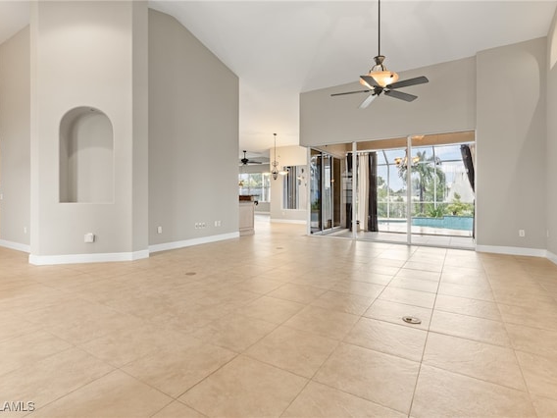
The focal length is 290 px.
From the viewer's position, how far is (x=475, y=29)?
540 cm

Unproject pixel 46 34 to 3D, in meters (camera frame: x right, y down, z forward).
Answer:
(-3.64, -2.73, 4.61)

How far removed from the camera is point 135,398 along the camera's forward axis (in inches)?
61.2

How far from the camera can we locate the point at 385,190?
8151 millimetres

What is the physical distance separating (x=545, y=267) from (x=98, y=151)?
25.2 ft

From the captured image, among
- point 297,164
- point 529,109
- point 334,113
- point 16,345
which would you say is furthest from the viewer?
point 297,164

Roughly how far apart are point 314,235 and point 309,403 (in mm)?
6921

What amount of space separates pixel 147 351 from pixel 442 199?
8679 mm

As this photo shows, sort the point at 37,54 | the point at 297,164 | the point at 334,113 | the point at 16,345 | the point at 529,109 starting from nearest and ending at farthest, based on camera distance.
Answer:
the point at 16,345, the point at 37,54, the point at 529,109, the point at 334,113, the point at 297,164

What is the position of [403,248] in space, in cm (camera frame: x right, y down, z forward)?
(273, 87, 636)

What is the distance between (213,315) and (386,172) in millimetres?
6808

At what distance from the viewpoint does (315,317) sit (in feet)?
8.58

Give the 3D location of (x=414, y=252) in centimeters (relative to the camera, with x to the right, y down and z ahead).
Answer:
(274, 88, 587)

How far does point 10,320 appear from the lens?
2.55m

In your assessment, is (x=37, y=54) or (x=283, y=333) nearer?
(x=283, y=333)

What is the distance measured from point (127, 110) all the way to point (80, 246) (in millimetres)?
2360

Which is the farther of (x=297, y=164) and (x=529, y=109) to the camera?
(x=297, y=164)

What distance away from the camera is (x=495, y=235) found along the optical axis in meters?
5.80

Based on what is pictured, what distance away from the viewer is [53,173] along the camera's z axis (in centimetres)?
469

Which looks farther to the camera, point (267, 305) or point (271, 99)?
point (271, 99)

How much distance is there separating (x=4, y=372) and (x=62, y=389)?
1.59 feet

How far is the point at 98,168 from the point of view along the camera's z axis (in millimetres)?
5253

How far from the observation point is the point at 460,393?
1588mm
